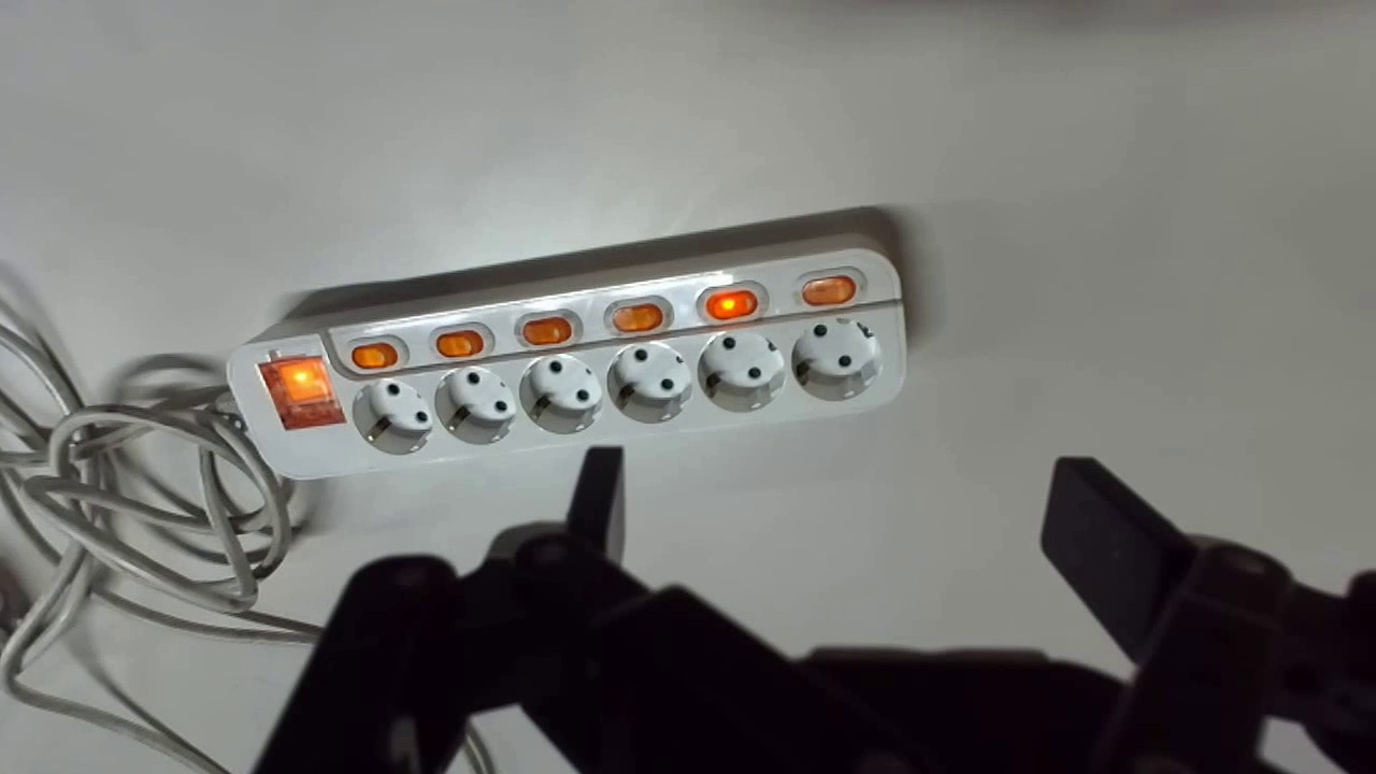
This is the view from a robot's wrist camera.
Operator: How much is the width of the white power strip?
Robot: Maybe 7.8 centimetres.
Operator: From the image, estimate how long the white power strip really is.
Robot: Best guess, 31.0 centimetres.
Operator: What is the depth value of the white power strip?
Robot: It's 35.2 centimetres away.
